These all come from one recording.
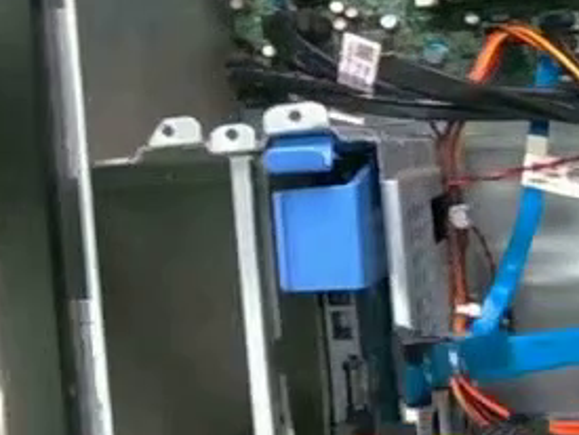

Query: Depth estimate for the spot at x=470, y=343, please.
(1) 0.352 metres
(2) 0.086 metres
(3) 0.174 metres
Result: 3
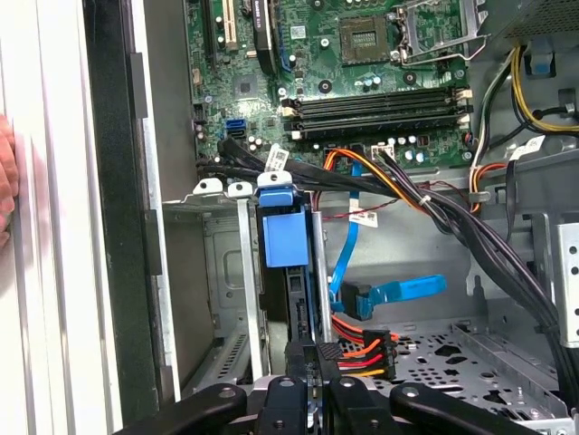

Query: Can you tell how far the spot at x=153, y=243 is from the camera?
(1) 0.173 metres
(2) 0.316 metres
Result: 1
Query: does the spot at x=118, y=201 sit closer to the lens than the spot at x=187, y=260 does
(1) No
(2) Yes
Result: 2
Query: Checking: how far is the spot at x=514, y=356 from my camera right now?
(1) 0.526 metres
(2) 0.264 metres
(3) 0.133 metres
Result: 2
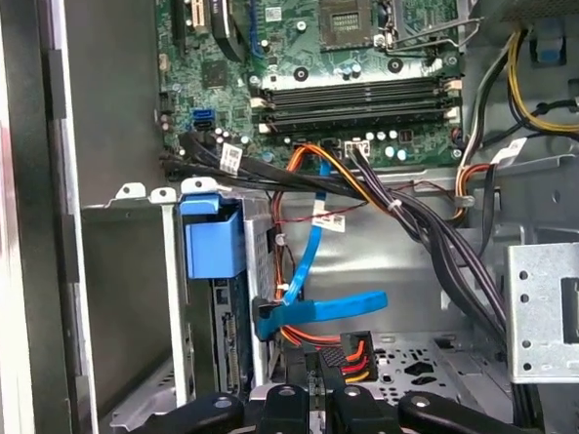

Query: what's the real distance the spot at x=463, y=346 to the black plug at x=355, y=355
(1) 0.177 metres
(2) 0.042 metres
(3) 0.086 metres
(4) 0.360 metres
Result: 1
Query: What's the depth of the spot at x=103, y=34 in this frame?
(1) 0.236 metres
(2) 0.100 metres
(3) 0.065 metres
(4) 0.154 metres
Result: 1
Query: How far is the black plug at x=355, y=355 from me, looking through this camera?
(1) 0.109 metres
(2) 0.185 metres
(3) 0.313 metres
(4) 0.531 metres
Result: 2
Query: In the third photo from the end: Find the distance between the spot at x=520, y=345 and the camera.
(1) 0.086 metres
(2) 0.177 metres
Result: 2
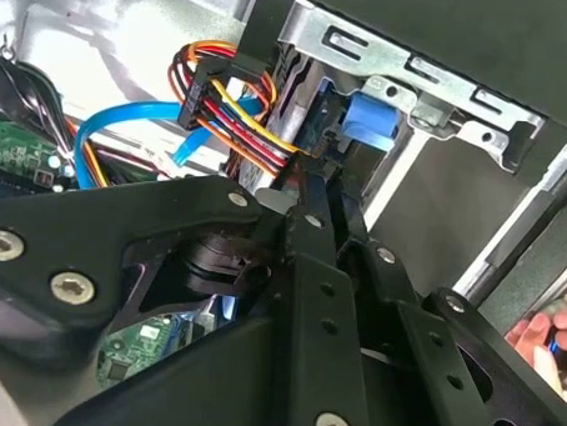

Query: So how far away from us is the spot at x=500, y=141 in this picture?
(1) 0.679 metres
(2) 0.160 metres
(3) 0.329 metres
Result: 2
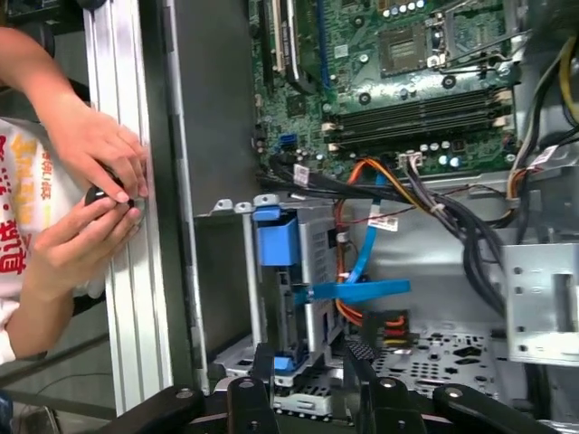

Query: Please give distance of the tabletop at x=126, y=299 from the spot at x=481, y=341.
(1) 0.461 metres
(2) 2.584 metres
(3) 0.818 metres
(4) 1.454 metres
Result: 1
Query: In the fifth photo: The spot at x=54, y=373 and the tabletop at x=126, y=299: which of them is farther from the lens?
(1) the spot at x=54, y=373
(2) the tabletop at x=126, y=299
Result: 1
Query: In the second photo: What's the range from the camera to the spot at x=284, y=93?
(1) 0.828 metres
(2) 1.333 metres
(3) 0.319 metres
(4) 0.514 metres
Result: 3
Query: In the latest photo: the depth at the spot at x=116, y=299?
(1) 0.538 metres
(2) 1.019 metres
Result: 1
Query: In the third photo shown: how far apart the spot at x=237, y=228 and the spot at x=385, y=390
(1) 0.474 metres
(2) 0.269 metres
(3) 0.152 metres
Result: 3
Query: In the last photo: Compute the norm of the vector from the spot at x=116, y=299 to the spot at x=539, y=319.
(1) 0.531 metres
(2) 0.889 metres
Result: 1
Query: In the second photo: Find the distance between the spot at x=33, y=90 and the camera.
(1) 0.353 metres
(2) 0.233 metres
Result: 1
